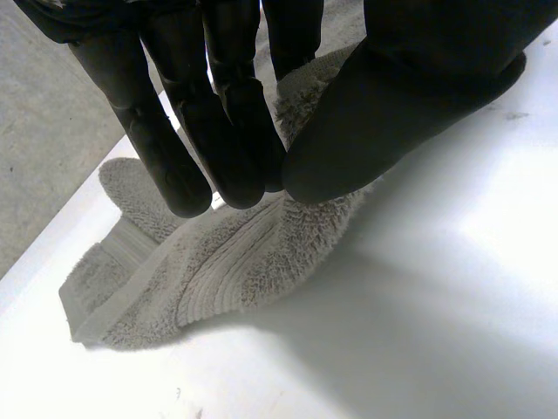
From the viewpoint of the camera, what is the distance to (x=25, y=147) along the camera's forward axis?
59.0cm

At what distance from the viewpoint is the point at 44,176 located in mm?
614

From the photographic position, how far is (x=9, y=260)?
59.9cm

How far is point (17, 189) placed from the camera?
59.2 cm

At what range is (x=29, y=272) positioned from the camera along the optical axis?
547 mm

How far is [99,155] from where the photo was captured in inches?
26.21

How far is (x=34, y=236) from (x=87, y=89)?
0.289 metres

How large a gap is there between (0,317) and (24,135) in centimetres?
30.2

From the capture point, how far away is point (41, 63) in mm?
585

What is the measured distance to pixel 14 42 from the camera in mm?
558

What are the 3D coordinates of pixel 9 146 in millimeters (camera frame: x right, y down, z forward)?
(-459, -112, 575)

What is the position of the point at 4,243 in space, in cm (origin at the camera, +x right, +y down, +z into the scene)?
(-48.1, 5.5, 59.3)

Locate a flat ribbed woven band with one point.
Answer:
[222, 280]
